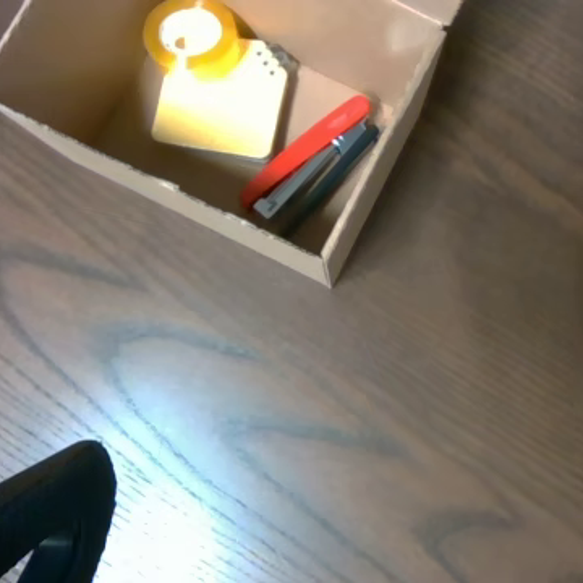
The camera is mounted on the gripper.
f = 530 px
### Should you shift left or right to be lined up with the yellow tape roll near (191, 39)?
left

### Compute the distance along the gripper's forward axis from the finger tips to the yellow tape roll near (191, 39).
0.294 m

